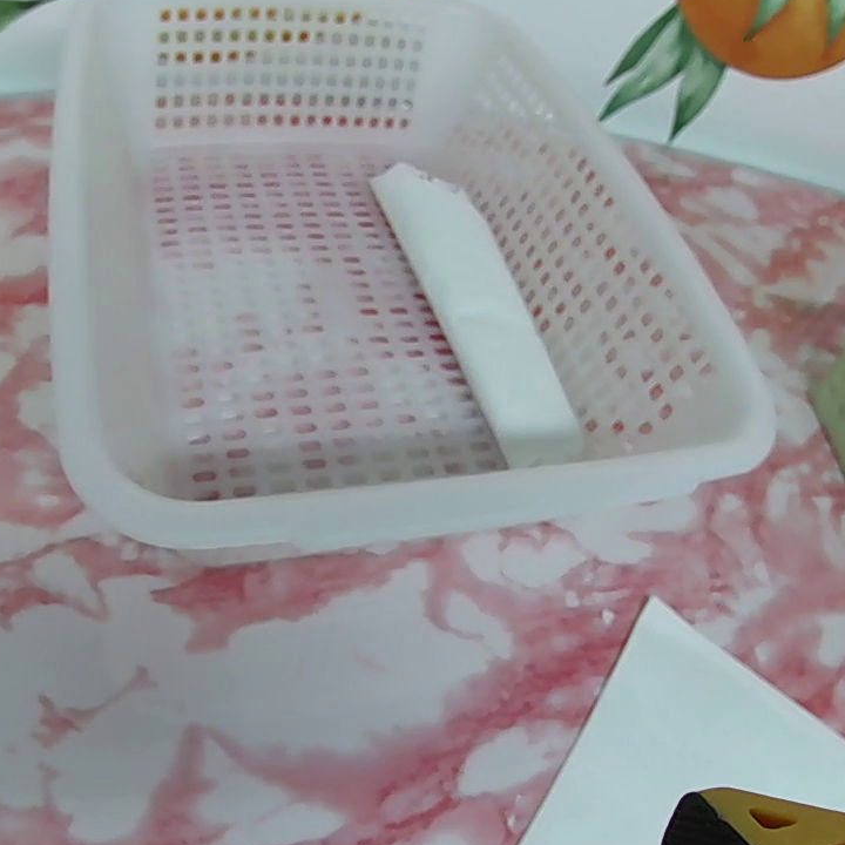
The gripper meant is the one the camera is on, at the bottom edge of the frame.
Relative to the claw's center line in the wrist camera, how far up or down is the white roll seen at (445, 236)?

up 0.003 m

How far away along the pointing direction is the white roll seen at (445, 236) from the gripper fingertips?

~0.349 m

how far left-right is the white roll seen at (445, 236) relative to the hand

right 0.087 m

